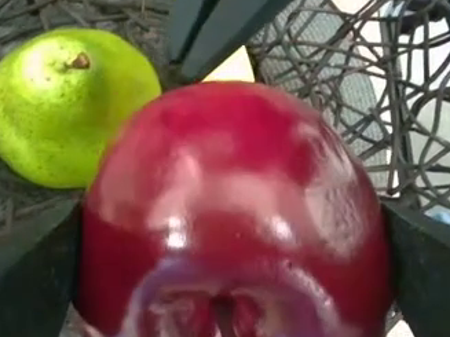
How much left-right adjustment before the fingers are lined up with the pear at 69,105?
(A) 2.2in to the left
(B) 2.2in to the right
A
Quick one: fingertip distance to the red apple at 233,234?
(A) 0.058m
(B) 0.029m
B
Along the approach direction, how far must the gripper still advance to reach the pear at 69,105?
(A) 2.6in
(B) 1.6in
A
